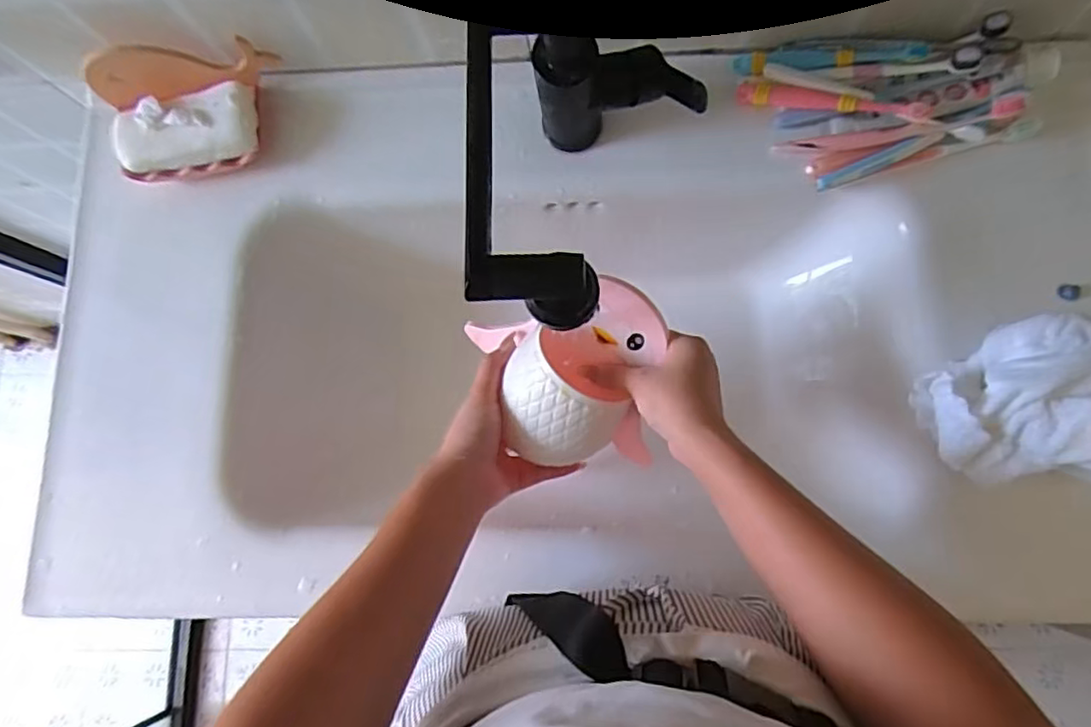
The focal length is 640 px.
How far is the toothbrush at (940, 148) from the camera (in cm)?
53.2
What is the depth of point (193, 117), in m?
0.494
